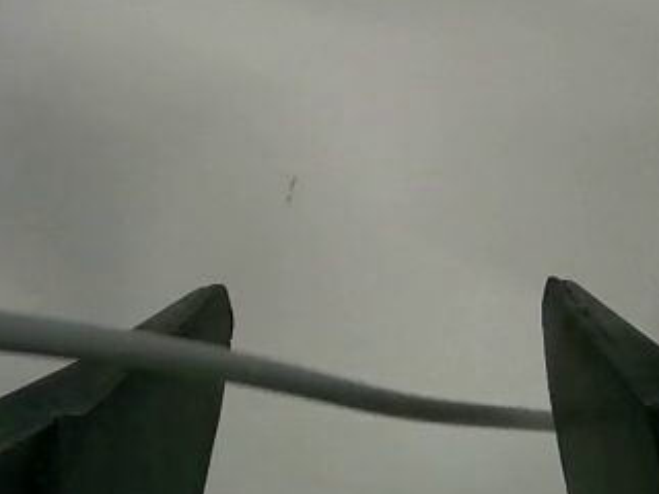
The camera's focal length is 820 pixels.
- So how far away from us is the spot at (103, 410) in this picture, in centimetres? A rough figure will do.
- I'd estimate 10 cm.
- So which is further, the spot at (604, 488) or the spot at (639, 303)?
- The spot at (639, 303), it's more distant.
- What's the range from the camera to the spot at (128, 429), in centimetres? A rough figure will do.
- Depth: 10 cm.
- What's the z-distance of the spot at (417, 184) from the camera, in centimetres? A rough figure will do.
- 33 cm from the camera.
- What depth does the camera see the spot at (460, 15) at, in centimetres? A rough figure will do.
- 33 cm.
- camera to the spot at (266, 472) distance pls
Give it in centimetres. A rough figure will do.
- Approximately 35 cm.
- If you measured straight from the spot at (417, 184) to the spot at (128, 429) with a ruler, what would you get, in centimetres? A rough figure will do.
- Straight line: 24 cm.
